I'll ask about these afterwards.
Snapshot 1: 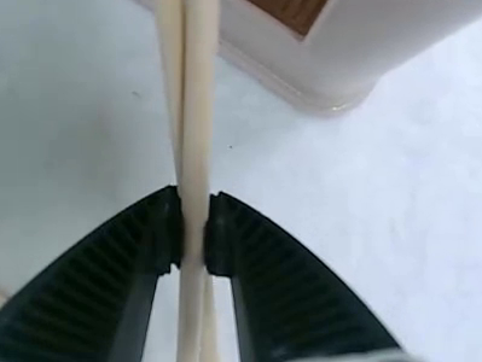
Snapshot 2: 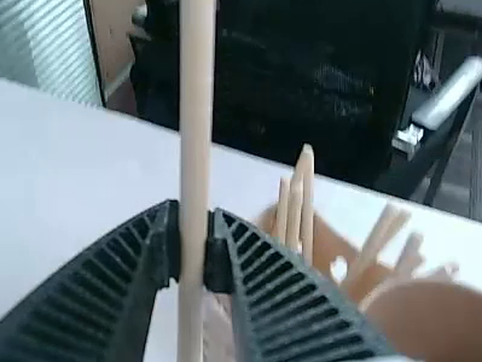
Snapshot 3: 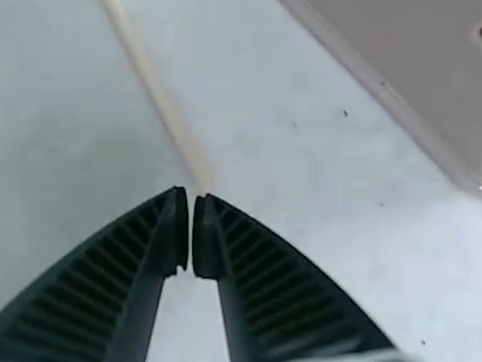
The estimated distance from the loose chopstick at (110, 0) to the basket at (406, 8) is 10.1 cm.
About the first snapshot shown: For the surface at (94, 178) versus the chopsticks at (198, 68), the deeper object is the surface at (94, 178).
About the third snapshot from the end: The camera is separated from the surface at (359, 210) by 19.3 cm.
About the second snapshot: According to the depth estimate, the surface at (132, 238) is 11.7 cm from the camera.
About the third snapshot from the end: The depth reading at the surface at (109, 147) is 19.0 cm.
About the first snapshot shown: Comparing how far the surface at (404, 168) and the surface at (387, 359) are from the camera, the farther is the surface at (404, 168).
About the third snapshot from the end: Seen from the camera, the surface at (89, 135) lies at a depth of 19.0 cm.
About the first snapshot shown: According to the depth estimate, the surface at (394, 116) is 19.3 cm from the camera.
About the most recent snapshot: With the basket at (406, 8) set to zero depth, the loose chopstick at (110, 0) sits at 4.1 cm.
